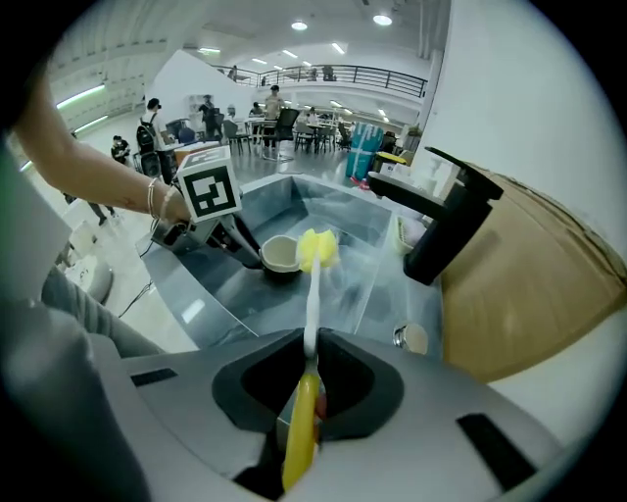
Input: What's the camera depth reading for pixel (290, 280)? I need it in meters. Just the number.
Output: 0.33
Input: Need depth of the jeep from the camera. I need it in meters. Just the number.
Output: Not in the image
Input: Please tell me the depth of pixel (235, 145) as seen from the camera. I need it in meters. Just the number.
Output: 2.94
